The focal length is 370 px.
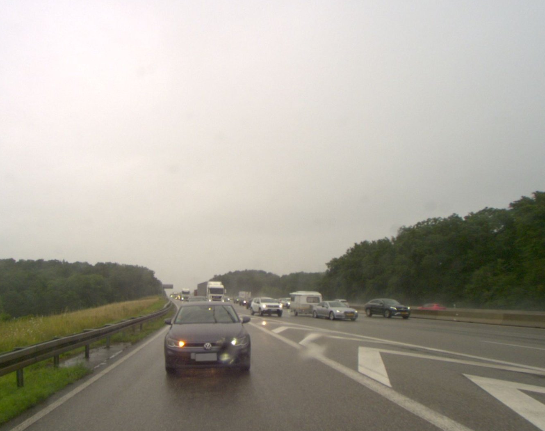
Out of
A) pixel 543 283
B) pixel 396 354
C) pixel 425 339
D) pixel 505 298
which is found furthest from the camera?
pixel 505 298

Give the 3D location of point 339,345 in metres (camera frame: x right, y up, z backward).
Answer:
(2.14, -4.24, -12.15)

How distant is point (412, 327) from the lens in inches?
853

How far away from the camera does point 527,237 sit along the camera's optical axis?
78.3 metres

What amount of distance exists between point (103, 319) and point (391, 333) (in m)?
16.0

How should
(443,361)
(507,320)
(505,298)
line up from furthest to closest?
(505,298) > (507,320) > (443,361)

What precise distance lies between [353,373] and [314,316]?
2276 centimetres

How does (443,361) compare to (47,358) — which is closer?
(47,358)

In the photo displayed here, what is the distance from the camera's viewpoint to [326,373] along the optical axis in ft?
24.6

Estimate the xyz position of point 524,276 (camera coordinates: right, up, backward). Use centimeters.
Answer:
(4544, -1202, -7607)

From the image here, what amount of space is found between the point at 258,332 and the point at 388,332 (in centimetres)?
615

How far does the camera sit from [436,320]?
31.7 meters

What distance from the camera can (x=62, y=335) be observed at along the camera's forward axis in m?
14.3

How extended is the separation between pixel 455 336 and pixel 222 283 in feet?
151

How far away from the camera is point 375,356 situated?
32.4ft

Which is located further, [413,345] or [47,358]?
[413,345]

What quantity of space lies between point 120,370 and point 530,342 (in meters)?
15.3

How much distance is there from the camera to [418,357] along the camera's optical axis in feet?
32.8

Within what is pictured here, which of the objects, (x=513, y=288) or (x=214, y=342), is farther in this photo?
(x=513, y=288)

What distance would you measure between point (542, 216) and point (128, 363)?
89686 mm

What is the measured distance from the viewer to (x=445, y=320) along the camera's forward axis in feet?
103

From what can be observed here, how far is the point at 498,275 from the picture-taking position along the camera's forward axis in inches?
3017

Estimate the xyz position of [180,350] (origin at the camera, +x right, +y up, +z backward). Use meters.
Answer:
(-1.78, -2.55, -6.62)
